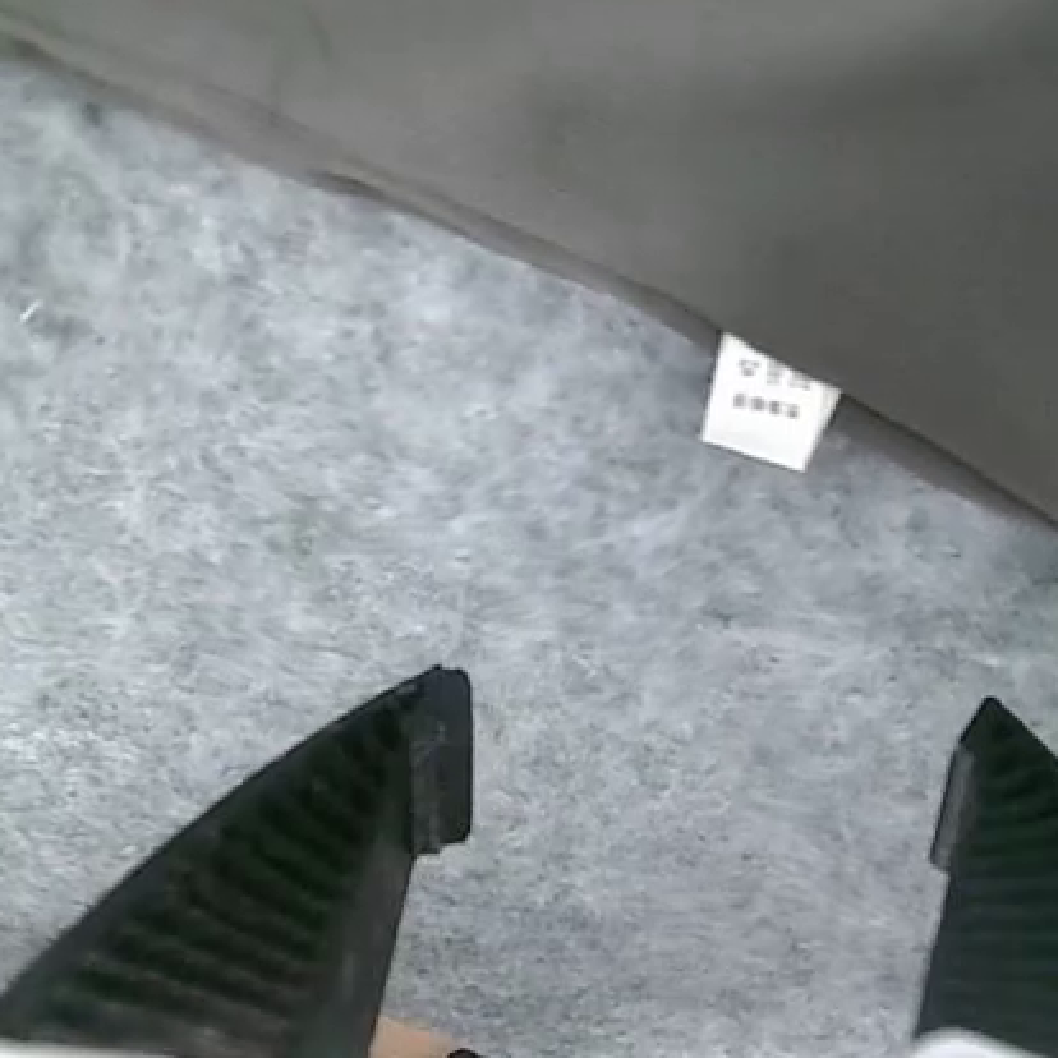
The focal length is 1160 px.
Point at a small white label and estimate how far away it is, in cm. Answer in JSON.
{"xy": [767, 405], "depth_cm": 15.2}
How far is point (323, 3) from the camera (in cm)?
13.7
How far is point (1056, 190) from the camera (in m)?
0.15
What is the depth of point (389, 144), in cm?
14.2
